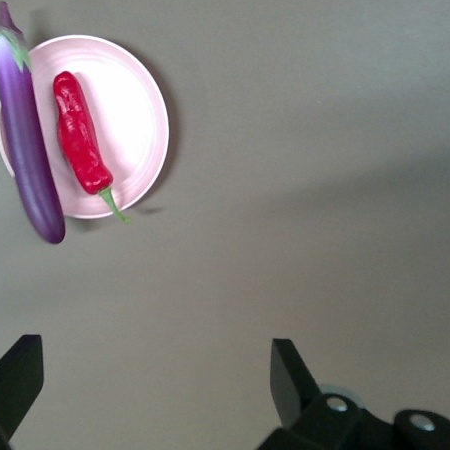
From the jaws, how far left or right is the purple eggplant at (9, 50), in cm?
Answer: From here, 16.1 centimeters to the left.
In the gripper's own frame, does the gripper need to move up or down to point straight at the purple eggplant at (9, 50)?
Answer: Move up.
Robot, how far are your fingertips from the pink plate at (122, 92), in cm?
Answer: Close to 33.8 centimeters.
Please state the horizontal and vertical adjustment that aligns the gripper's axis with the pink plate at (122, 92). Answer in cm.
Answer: It's 5.7 centimeters to the left and 17.4 centimeters up in the gripper's frame.
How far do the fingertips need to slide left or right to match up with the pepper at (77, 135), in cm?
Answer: I'd say 10.3 centimeters to the left.
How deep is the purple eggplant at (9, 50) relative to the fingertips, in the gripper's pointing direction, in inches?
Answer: 9.3 inches in the pointing direction.
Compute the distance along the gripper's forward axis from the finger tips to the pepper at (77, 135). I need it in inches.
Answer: Estimated 10.4 inches.
